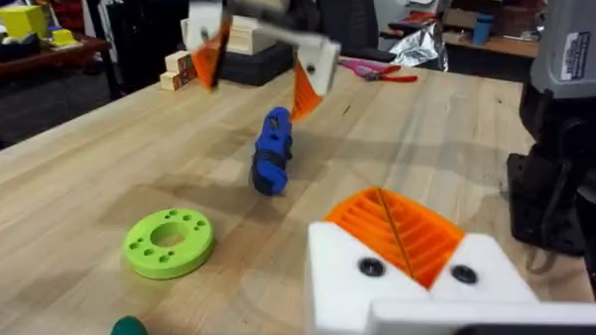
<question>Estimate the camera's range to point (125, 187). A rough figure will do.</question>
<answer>Maybe 47 cm.</answer>
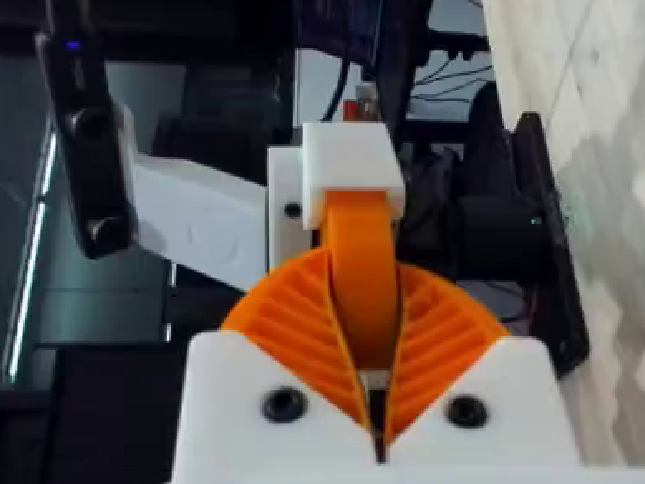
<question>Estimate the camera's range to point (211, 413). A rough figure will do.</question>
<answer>Maybe 14 cm.</answer>
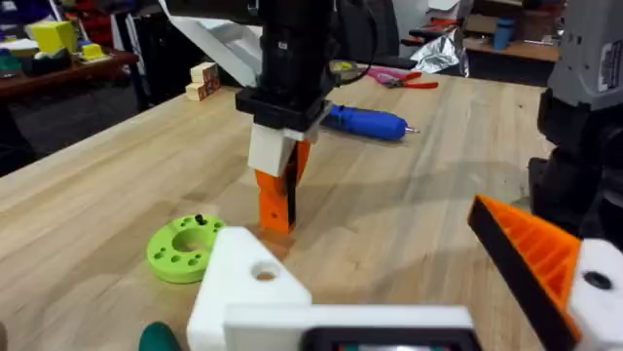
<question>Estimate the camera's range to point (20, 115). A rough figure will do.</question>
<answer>Maybe 258 cm.</answer>
